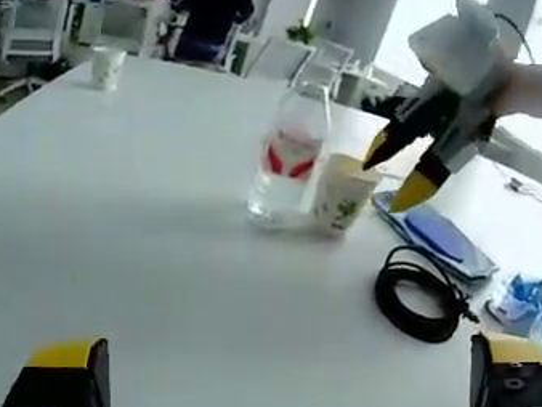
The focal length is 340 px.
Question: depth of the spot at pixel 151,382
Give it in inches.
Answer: Approx. 7.0 in.

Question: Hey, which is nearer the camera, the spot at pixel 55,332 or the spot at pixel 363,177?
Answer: The spot at pixel 55,332.

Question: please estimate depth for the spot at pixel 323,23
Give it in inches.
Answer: Approx. 226.5 in.

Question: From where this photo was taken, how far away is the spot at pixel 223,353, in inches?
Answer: Approx. 8.4 in.

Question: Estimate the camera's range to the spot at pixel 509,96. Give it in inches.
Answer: Approx. 9.5 in.

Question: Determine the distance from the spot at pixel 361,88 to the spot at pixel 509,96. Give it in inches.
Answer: Approx. 127.5 in.

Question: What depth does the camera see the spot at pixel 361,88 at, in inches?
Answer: Approx. 126.7 in.

